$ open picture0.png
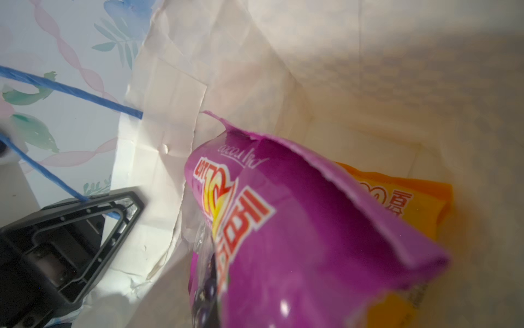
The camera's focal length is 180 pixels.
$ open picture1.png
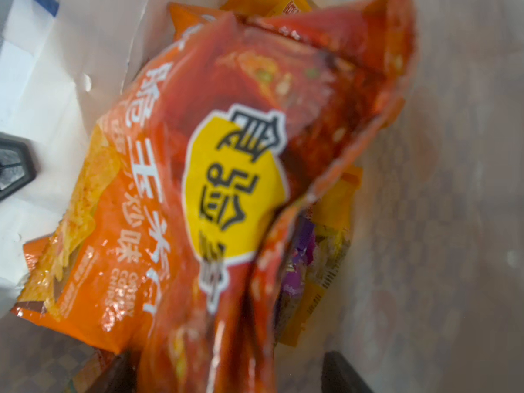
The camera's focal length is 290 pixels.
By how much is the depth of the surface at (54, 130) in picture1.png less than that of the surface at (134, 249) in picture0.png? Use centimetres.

2.9 centimetres.

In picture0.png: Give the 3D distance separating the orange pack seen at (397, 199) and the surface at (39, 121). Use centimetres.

61.1 centimetres.

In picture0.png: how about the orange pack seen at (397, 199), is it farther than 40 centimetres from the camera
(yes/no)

No.

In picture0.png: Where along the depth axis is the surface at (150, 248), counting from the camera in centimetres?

14.5 centimetres.

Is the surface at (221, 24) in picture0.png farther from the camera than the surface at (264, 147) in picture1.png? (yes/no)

Yes.

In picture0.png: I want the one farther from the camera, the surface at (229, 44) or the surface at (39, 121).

The surface at (39, 121).

